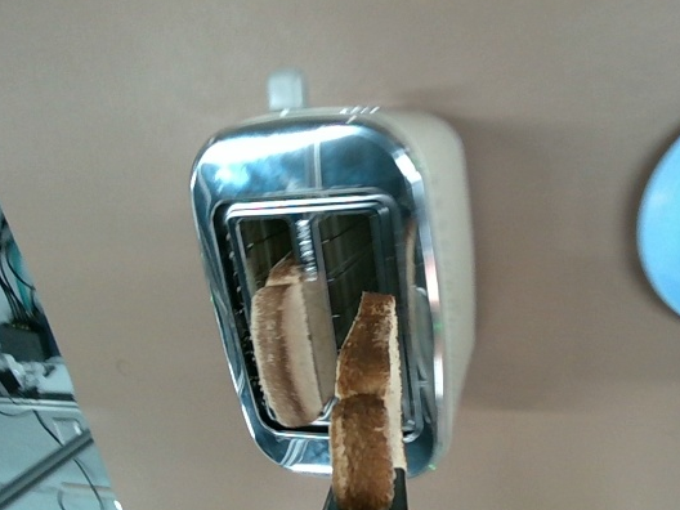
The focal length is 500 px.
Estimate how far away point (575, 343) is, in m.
0.472
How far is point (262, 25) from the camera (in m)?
0.433
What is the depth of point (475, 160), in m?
0.433
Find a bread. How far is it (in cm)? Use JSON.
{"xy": [291, 329], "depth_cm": 28.9}
